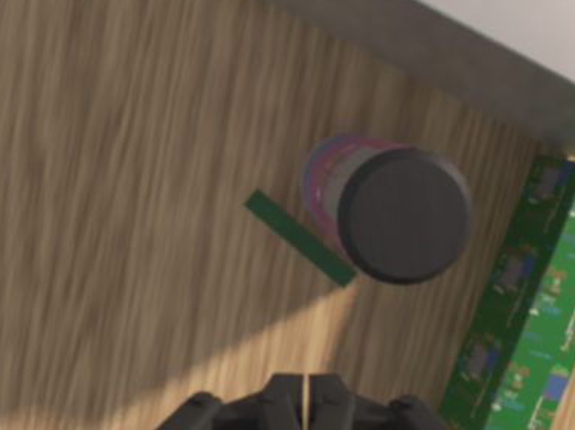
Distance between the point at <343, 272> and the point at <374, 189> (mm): 142
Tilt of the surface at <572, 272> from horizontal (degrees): 0
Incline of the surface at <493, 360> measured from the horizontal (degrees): 90
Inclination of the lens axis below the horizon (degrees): 80
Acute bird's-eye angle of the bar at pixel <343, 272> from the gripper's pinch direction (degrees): 40
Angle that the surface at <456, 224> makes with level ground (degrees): 1
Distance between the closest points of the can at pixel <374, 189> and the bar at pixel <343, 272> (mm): 8
